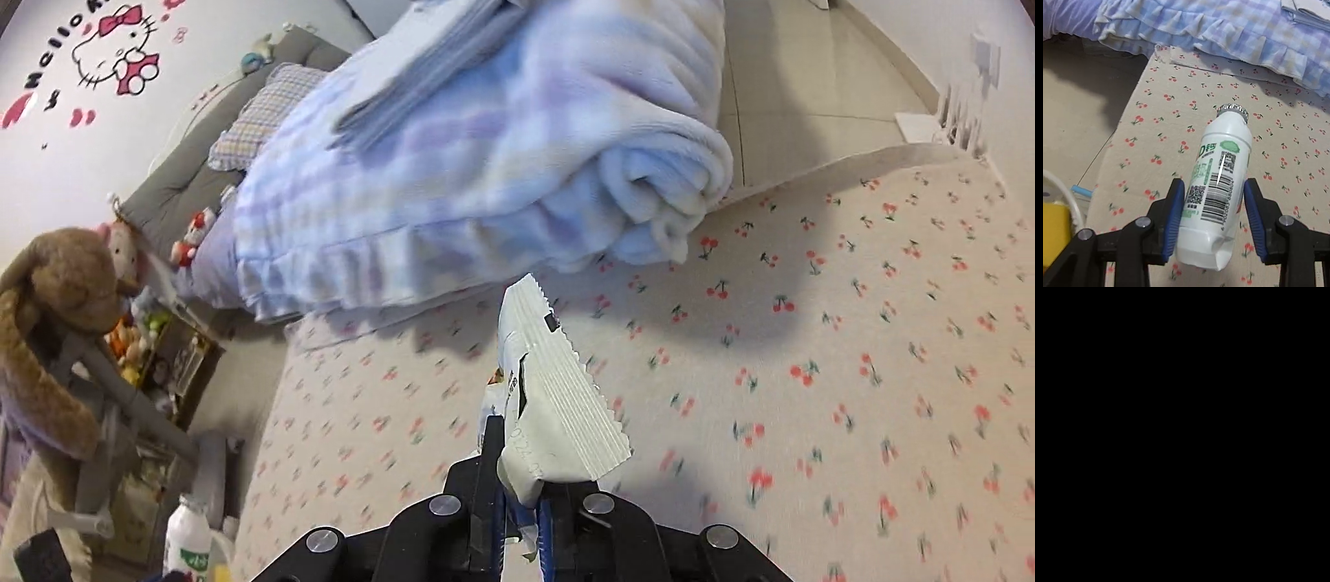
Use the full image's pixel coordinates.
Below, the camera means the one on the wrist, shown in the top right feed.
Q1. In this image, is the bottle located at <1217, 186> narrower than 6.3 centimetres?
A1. Yes.

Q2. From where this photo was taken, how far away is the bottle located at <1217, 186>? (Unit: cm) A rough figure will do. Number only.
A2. 10

